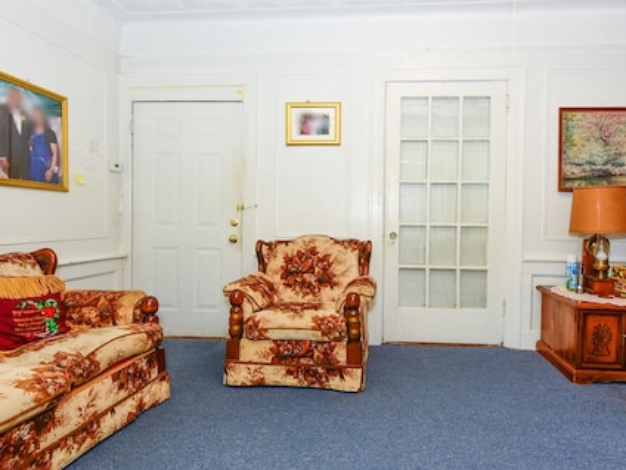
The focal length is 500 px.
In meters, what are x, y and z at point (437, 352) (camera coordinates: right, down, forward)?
(0.93, 0.89, 3.83)

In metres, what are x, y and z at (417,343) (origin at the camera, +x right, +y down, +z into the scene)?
(0.83, 0.88, 4.07)

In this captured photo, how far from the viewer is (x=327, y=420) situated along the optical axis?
8.19 feet

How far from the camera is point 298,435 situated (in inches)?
91.3

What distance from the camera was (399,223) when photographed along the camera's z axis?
13.4 feet

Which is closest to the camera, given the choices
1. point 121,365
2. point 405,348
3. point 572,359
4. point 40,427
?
point 40,427

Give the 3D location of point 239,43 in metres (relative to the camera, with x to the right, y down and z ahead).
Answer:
(-0.60, -1.55, 4.04)

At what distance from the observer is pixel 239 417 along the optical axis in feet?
8.21

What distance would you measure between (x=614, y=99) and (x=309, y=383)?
313cm

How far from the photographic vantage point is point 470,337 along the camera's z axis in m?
4.06

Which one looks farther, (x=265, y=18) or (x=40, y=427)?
(x=265, y=18)

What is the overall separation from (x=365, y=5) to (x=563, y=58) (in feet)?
5.09

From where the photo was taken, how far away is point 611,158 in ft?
12.8

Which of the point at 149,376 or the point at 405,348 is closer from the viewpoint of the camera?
the point at 149,376

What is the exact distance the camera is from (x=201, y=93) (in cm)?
407

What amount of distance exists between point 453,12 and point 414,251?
6.13ft

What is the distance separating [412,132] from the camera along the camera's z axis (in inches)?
160

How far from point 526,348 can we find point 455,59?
2310 mm

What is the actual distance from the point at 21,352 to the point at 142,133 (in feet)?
8.24

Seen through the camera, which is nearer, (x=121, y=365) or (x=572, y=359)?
(x=121, y=365)

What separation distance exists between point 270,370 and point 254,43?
2605 millimetres

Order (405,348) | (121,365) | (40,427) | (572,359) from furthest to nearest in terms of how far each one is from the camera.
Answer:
(405,348)
(572,359)
(121,365)
(40,427)

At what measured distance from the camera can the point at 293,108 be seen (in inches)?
159
